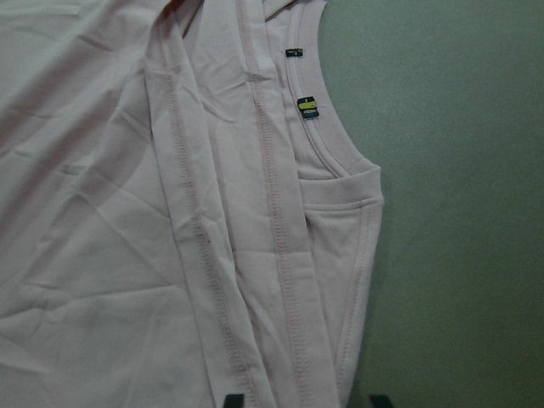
What depth would a depth sensor at the camera report for the spot at pixel <110, 63> in inches?
11.4 inches, roughly.
Please tell me the depth of the spot at pixel <127, 260> as seen from the camera. [inches]
Depth: 9.1 inches.
Quick one: depth of the spot at pixel <86, 348> in inches?
It's 8.4 inches away.
